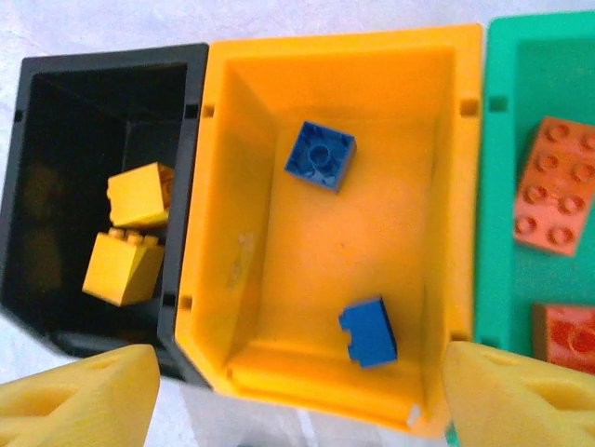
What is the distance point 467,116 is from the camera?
0.140m

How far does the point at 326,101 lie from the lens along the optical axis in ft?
0.668

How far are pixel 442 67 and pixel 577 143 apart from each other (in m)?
0.082

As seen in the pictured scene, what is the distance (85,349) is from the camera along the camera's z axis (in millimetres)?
230

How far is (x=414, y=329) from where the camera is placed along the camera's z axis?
20.5 cm

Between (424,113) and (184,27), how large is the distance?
0.191 metres

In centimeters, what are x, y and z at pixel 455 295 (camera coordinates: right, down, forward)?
(6.0, 2.6, 13.5)

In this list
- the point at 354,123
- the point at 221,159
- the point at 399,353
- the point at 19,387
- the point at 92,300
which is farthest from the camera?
the point at 92,300

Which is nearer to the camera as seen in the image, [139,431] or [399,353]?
[139,431]

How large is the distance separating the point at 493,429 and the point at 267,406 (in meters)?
0.185

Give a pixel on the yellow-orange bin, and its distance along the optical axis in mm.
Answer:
(233, 186), 186 mm

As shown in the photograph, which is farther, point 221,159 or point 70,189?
point 70,189

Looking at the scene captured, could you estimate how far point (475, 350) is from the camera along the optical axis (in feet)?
0.270

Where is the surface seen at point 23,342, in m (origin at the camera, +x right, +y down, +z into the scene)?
(-0.216, 0.094, 0.290)

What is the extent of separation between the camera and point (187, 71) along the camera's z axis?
176 millimetres

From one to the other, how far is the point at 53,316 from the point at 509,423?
25.1 cm

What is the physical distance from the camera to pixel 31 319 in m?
0.215

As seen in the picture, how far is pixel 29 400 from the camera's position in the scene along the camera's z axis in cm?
6.9
